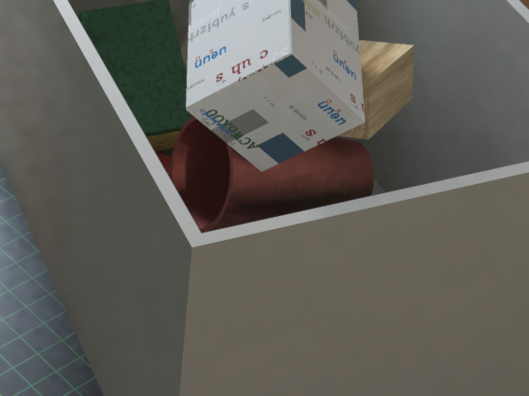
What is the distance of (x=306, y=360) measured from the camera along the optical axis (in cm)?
71.1

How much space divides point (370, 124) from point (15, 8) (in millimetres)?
231

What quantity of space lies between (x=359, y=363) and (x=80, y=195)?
0.189 meters

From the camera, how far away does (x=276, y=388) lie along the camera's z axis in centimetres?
71.6

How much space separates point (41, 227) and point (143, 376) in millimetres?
197

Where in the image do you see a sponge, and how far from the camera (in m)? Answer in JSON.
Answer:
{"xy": [144, 64], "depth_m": 0.913}

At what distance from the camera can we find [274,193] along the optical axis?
77.9cm

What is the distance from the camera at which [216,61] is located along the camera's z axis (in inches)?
28.77

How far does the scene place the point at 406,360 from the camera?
29.44 inches

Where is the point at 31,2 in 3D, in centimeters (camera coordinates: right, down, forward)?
(-13.6, -11.5, 80.7)

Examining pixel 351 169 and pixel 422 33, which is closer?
pixel 351 169

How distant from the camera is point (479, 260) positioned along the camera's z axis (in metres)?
0.716

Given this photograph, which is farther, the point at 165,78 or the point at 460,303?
the point at 165,78

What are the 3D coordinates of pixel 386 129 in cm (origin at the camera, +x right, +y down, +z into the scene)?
(8.6, -4.9, 98.0)

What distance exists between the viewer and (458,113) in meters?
0.883

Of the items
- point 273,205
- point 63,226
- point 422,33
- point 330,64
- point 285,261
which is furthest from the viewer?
point 422,33

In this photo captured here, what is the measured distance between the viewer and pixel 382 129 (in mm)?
987

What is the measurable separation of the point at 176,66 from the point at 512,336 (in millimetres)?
293
